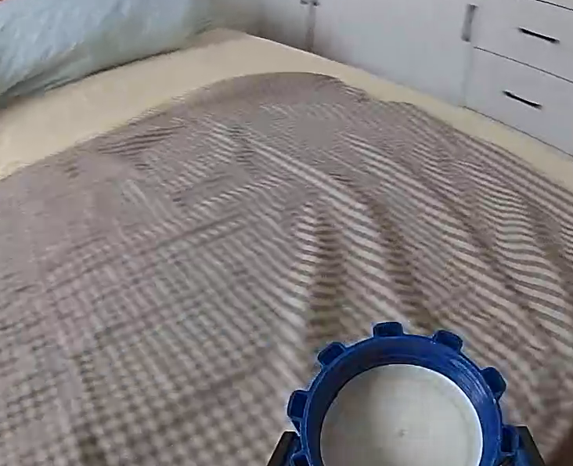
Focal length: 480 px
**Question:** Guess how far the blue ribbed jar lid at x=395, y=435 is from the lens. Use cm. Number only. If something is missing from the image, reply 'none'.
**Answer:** 12.2

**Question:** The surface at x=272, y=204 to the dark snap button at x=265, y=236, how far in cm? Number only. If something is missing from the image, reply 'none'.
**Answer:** none

